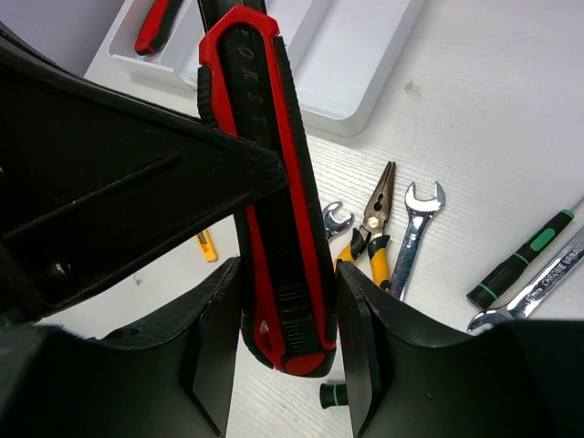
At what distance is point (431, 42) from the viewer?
0.346 metres

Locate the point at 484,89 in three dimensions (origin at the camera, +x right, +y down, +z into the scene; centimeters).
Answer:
(17.4, -11.3, 31.5)

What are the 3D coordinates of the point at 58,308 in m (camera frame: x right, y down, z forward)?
(-0.060, 0.024, 0.093)

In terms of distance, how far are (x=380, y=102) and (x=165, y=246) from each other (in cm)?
29.9

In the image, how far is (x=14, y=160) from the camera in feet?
0.298

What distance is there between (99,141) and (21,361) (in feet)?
0.256

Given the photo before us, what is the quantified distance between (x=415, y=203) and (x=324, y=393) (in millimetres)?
268

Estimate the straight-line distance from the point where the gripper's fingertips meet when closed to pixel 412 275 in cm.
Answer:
18.5

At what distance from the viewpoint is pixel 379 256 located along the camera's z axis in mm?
299

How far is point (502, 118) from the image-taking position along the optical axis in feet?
0.997

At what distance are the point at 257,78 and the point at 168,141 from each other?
0.040 m

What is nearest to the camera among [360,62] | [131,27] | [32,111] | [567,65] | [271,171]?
[32,111]

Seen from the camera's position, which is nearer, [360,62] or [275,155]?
[275,155]

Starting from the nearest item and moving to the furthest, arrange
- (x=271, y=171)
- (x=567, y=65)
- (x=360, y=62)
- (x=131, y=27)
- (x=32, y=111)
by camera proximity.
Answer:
(x=32, y=111), (x=271, y=171), (x=567, y=65), (x=360, y=62), (x=131, y=27)

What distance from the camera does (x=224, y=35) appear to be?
0.117 metres

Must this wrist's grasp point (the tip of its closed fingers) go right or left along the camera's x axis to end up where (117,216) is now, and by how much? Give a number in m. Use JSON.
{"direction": "left", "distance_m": 0.049}

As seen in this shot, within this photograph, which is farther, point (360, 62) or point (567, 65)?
point (360, 62)

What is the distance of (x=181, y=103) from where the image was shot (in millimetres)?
450

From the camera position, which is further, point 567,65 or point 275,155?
point 567,65

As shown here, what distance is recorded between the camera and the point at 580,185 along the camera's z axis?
0.271m

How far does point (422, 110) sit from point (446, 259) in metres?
0.139

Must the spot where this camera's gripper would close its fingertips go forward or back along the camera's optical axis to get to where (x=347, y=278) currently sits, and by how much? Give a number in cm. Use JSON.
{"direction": "back", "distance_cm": 3.5}

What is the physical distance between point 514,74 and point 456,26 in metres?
0.075

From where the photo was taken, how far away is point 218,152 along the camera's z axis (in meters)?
0.110

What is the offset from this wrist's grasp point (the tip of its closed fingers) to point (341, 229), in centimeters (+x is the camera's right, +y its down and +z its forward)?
(4.8, -1.0, 18.0)

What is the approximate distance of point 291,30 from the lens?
408mm

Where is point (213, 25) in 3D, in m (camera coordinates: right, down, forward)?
(-0.025, -0.065, 0.121)
